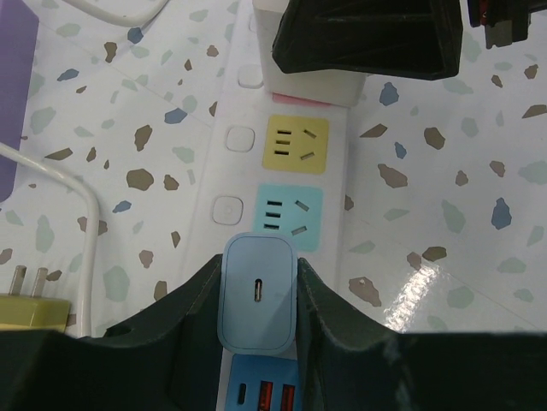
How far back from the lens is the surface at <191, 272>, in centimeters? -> 16.7 centimeters
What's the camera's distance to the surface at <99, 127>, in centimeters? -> 22.7 centimeters
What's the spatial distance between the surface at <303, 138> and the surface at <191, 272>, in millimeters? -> 94 millimeters
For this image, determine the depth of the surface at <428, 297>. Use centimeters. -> 18.4 centimeters
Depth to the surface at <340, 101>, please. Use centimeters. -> 18.6 centimeters
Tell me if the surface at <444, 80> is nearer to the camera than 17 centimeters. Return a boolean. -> false
